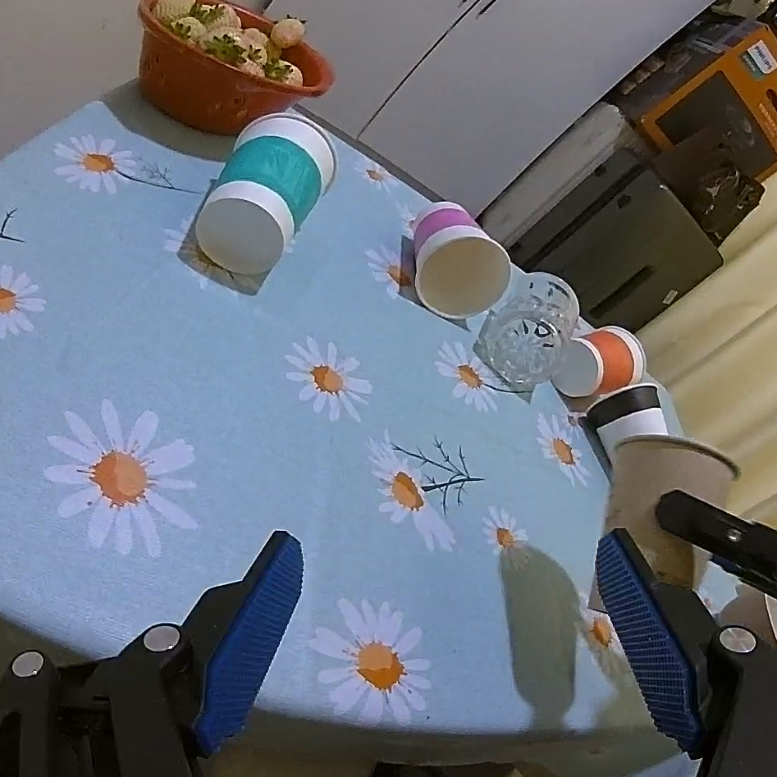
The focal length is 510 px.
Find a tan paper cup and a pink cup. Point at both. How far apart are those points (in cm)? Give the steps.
Tan paper cup: at (648, 466), depth ≈ 23.1 cm
Pink cup: at (461, 266), depth ≈ 37.7 cm
Difference across the image ≈ 16.2 cm
Depth difference = 37.7 - 23.1 = 14.6 cm
Distance = sqrt(difference across the image^2 + depth difference^2) = sqrt(16.2^2 + 14.6^2) = 21.8 cm
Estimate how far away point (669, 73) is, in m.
1.177
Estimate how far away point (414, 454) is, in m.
0.297
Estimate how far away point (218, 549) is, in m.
0.183
